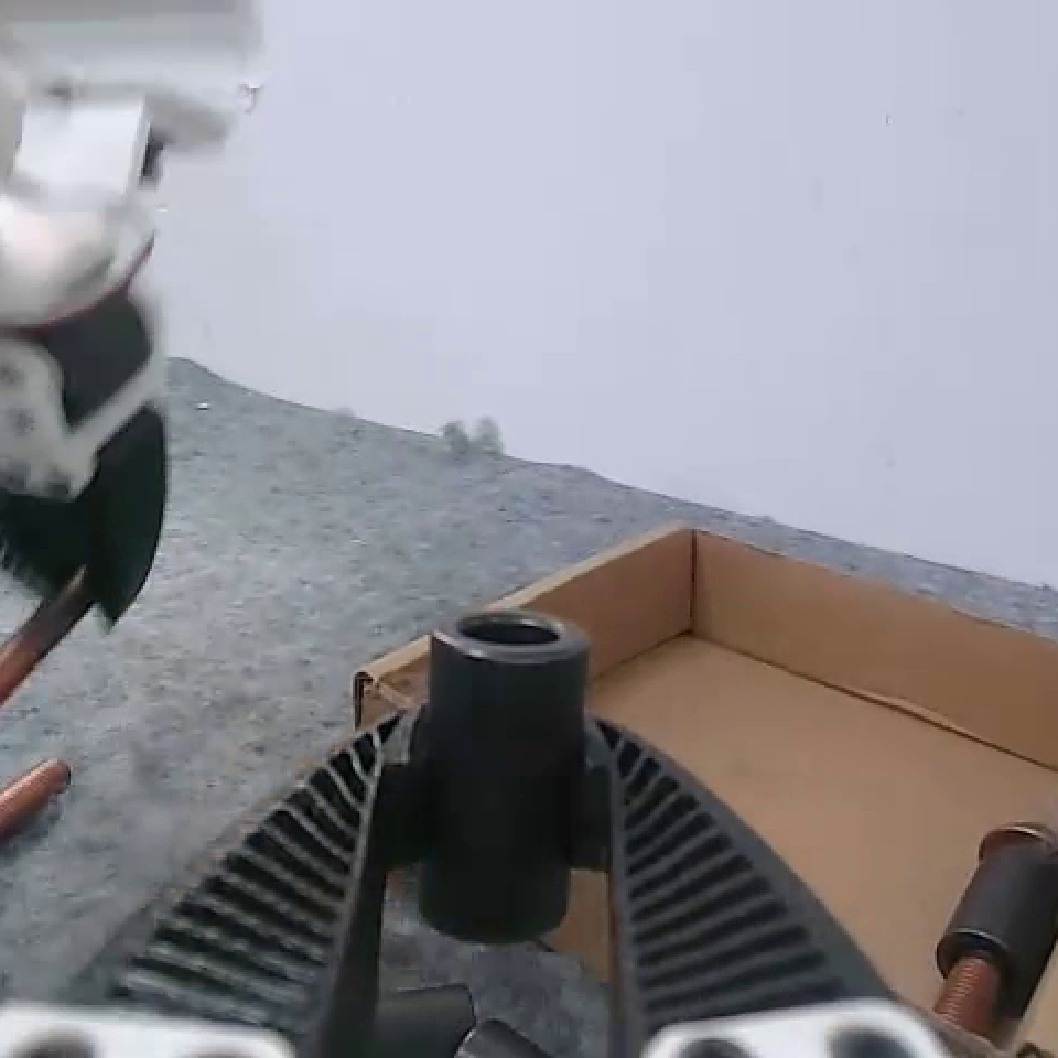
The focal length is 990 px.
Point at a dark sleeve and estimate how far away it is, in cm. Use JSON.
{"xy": [501, 827], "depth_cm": 11.0}
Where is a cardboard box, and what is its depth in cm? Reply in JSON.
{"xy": [895, 640], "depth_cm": 30.7}
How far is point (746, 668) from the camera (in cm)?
33.4
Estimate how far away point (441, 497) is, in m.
0.480
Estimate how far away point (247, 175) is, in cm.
58.3
